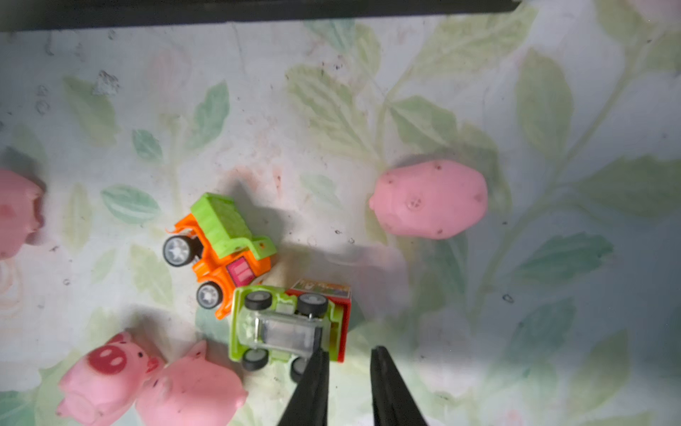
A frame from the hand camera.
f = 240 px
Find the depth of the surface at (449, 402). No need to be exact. ~5in
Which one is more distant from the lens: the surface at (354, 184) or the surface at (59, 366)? the surface at (59, 366)
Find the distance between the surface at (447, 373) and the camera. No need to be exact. ~5in
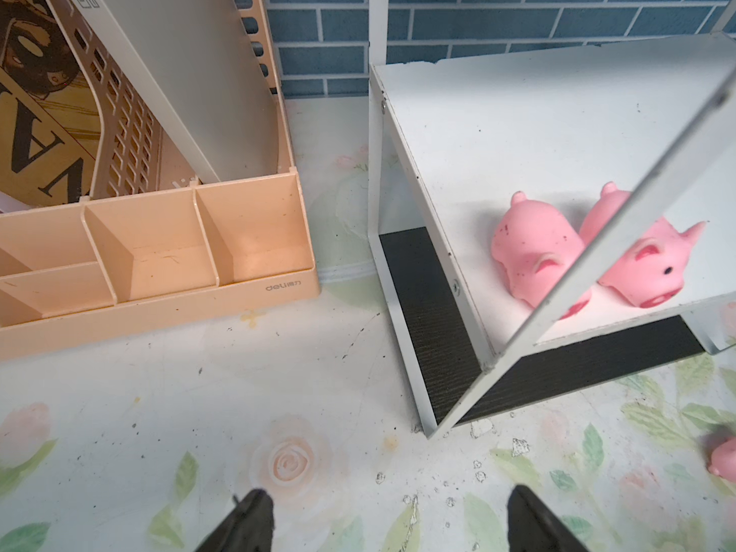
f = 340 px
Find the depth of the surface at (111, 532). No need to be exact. ~10in
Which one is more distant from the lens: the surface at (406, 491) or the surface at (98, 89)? the surface at (98, 89)
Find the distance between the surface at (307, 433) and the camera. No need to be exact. ~11in
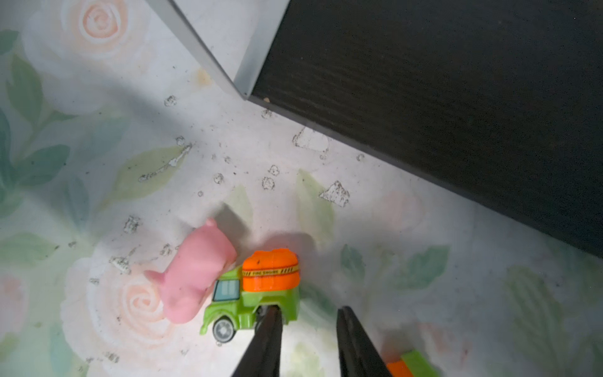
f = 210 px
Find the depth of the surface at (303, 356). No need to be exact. ~5in
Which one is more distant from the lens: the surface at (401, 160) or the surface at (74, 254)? the surface at (74, 254)
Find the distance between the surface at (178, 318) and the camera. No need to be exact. ~4in
